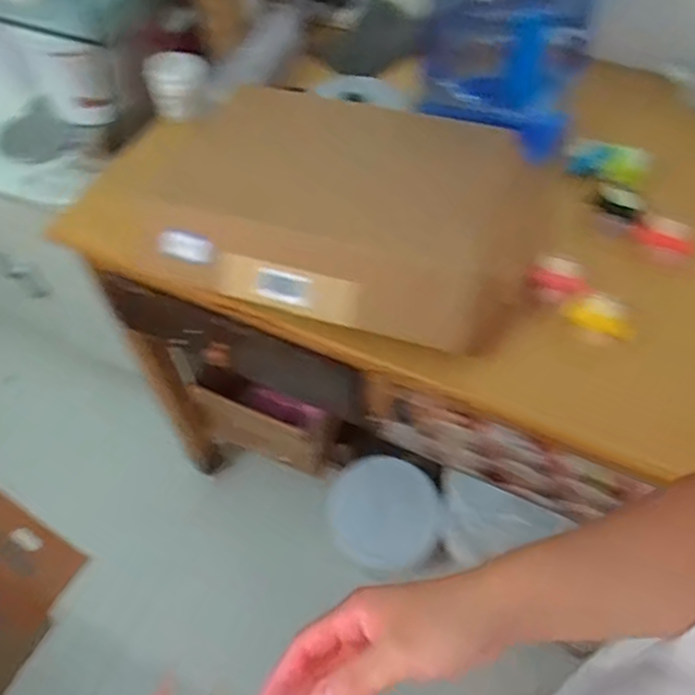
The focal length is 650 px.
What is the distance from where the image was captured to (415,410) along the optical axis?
737 mm

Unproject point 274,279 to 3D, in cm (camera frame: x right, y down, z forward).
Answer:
(-7.3, -6.9, 63.8)

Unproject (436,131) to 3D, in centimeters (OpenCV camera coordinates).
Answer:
(10.0, -24.5, 71.7)

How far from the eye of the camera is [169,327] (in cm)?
83.2

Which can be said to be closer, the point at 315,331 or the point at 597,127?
the point at 315,331

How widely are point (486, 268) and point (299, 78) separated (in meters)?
0.514

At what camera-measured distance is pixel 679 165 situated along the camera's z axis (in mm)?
937

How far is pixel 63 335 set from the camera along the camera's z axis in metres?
1.571

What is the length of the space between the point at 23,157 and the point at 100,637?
3.102ft

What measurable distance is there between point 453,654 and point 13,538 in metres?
1.314

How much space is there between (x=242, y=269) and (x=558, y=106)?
1.709 ft

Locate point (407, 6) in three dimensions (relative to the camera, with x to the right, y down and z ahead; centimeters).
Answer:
(9.3, -52.5, 95.7)

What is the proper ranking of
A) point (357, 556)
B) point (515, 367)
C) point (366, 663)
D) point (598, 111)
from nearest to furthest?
1. point (366, 663)
2. point (515, 367)
3. point (598, 111)
4. point (357, 556)

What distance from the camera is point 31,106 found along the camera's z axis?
1.139 m

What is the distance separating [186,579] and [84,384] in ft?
1.752

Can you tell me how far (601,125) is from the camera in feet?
2.954

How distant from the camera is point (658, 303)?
30.80 inches

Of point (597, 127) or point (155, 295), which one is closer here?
point (155, 295)

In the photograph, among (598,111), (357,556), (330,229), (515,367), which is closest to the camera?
(330,229)

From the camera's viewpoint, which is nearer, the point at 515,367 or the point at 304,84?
the point at 515,367

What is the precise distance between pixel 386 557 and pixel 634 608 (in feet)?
2.801

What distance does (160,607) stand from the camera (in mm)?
1347

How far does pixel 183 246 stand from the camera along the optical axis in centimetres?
65.5
